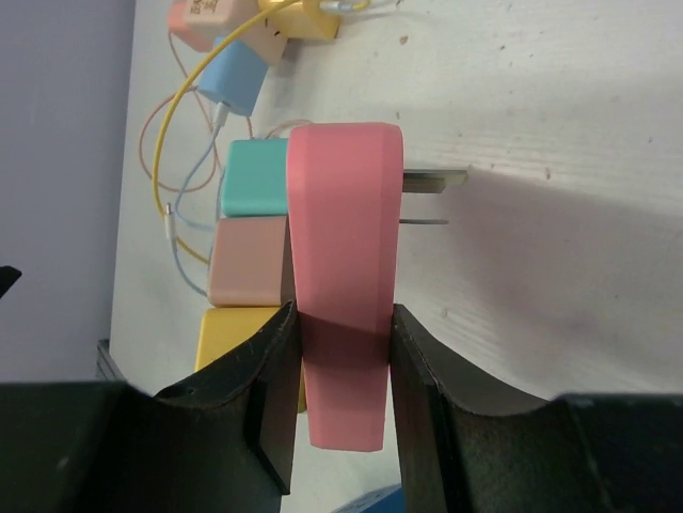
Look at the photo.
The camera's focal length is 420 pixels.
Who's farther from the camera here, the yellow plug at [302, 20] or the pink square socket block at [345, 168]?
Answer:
the yellow plug
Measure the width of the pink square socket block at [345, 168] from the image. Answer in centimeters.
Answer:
2.9 centimeters
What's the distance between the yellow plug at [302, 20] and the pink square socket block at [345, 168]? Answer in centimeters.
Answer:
23.5 centimeters
